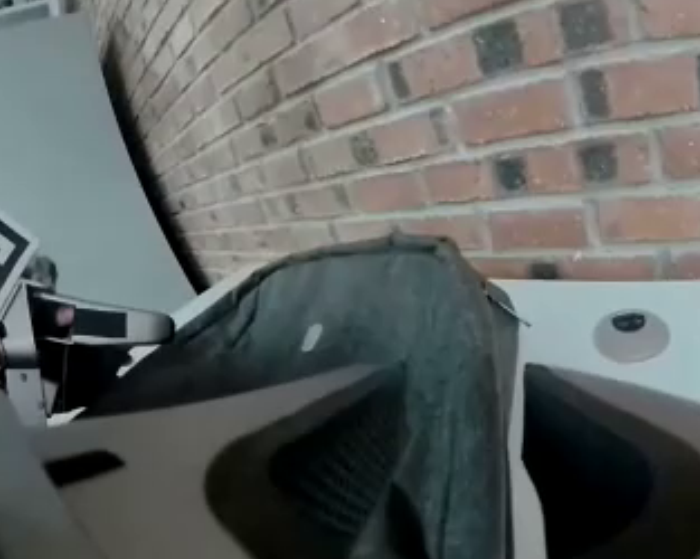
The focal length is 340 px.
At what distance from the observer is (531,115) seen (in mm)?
237

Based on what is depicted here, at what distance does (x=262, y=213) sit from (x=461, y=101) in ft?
1.512

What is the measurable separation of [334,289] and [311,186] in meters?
0.290

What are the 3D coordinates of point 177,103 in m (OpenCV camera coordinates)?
(-0.391, -0.348, 0.672)

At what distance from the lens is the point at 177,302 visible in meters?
1.026

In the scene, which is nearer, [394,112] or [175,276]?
[394,112]

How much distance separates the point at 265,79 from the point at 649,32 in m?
0.471

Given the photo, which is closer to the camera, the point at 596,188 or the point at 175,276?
the point at 596,188

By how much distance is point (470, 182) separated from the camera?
319 millimetres

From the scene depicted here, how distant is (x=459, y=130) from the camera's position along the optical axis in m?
0.293

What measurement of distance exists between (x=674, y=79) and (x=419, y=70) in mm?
232

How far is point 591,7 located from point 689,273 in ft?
0.855

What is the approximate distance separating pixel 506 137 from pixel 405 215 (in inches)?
6.64

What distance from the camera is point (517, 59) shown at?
21.6 centimetres

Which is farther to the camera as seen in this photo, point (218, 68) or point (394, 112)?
point (218, 68)

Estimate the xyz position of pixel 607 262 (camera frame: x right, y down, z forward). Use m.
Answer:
(0.245, -0.006, 0.267)

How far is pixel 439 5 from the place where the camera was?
0.231m

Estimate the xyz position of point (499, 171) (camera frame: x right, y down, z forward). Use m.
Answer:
(0.141, -0.102, 0.290)

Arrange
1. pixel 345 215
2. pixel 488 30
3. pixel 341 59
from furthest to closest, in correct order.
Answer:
pixel 345 215
pixel 341 59
pixel 488 30

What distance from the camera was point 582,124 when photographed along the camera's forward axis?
0.211 m

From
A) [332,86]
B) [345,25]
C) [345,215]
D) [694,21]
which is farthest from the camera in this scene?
[345,215]

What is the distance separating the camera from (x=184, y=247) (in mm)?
1148

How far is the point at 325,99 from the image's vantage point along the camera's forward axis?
1.266 feet
